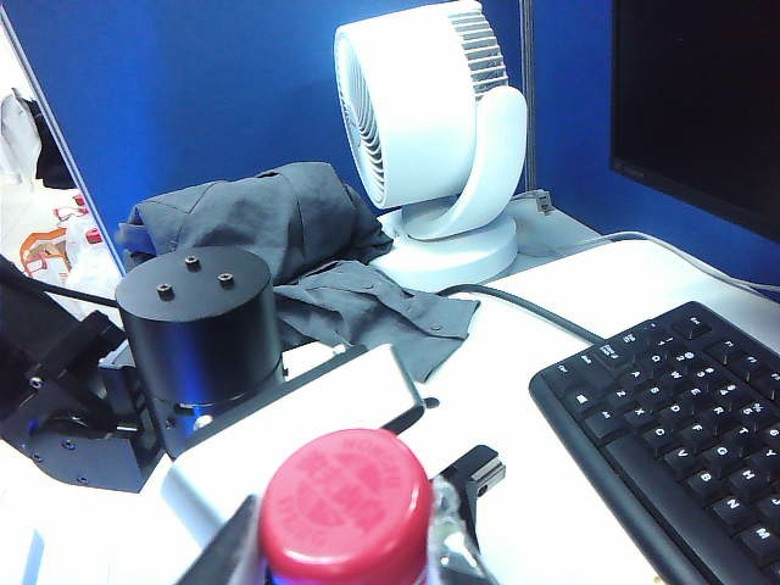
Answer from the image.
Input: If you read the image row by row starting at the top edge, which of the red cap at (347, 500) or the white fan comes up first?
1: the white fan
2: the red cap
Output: 1
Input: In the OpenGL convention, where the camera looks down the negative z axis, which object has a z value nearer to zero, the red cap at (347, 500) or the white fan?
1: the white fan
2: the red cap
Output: 2
